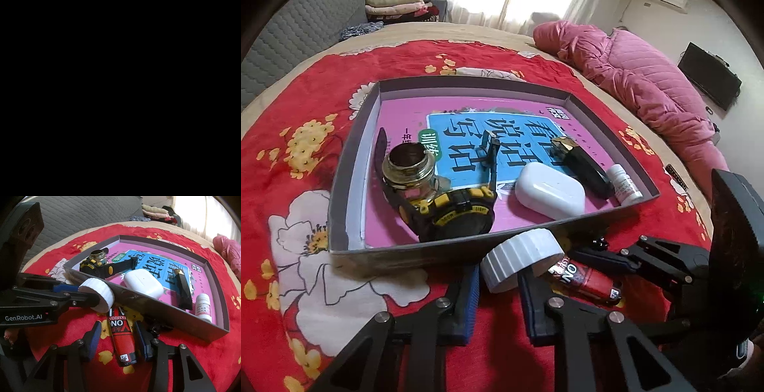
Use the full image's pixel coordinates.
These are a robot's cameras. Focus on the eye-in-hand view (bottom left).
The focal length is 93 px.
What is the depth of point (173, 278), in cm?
15.0
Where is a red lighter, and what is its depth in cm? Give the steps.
Location: (123, 331)
Edge pixels: (112, 338), (132, 333)
Size in pixels = √((132 - 112)² + (338 - 333)²) = 21 px
Actual size ≈ 2.3 cm
Distance = focal length · actual size / size in pixels = 93 · 2.3 / 21 = 10.2 cm
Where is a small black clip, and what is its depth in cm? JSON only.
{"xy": [156, 327], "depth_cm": 10.2}
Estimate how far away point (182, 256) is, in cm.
20.4
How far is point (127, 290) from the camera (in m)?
0.100
